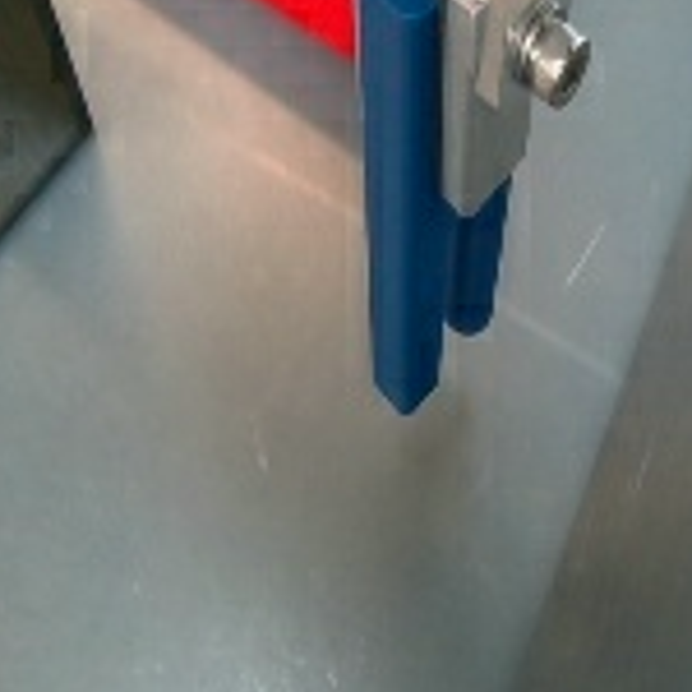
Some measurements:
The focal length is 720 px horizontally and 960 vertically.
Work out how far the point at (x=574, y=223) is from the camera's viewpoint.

Roughly 10.2 in

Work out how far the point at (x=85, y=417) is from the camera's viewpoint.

Roughly 9.3 in

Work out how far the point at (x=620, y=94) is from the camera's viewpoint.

Roughly 11.2 in

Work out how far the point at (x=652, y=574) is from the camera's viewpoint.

Roughly 6.9 in

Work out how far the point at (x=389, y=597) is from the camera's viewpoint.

Roughly 8.3 in

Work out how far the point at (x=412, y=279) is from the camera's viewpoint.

Roughly 6.5 in

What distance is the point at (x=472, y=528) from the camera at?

Roughly 8.5 in

